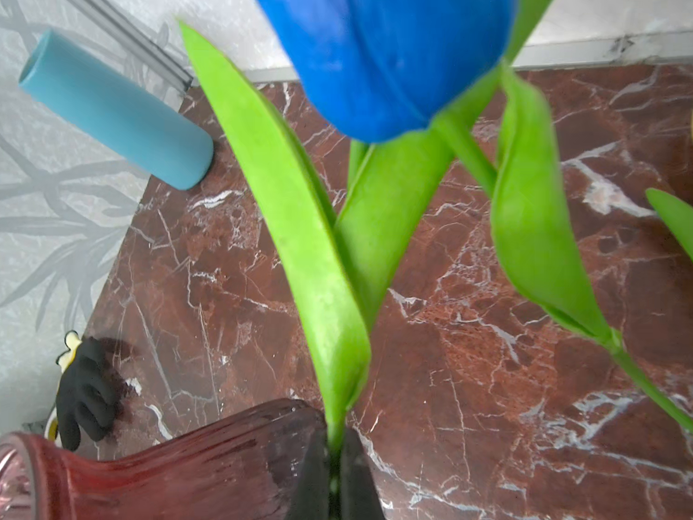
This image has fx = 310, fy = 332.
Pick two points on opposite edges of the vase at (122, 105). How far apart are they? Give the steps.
Actual size ≈ 8.4 cm
Opposite edges: (99, 141), (136, 85)
Apparent size = sqrt((136 - 99)^2 + (141 - 85)^2) = 67 px
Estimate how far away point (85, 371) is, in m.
0.49
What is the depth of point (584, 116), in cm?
24.7
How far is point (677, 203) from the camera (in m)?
0.18
